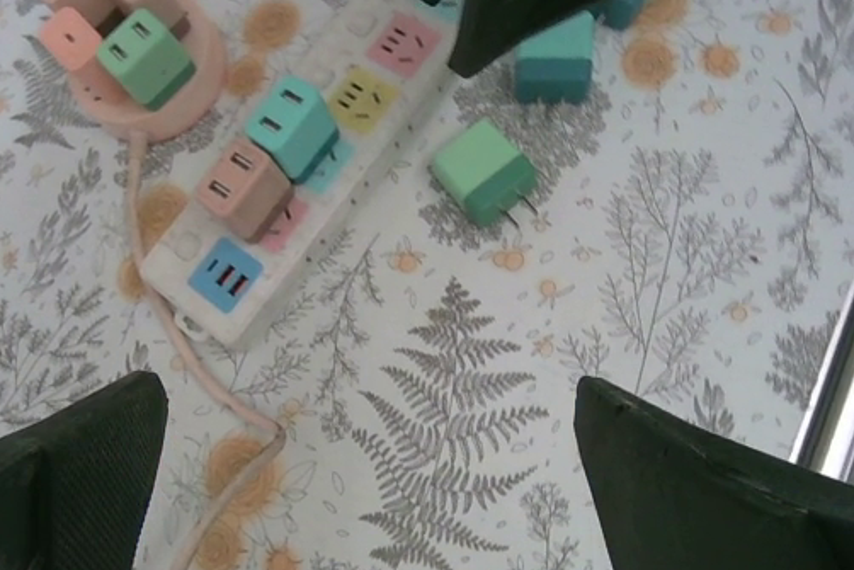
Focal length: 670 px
* **fingertips to the teal cube at column 142, row 55 along approach axis:** 0.261 m
* **depth at the pink plug at column 244, row 191:** 0.334 m
* **the power strip at column 376, row 63 along-axis offset from the fingertips:** 0.275 m
* **lateral correction for the pink plug at column 244, row 191:** Left: 0.062 m
* **lateral gap from the jaws to the power strip at column 376, row 63:** Right: 0.004 m
